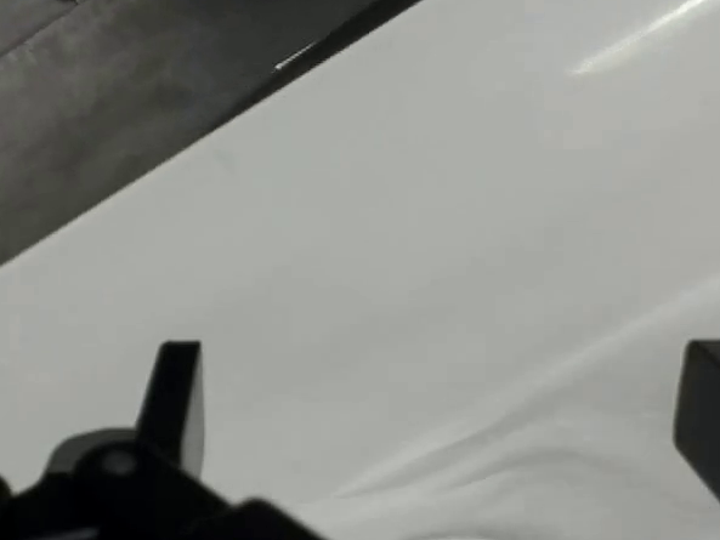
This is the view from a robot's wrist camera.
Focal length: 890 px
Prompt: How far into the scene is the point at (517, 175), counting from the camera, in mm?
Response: The depth is 320 mm.

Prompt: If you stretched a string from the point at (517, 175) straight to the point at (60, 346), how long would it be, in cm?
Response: Best guess: 17.8 cm.

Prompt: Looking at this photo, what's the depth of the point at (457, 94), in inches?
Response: Roughly 12.3 in from the viewpoint.

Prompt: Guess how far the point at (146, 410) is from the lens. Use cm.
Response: Roughly 12.9 cm.

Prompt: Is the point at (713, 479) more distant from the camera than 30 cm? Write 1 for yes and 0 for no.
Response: 0

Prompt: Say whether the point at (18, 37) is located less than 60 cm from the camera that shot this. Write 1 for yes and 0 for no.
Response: 0

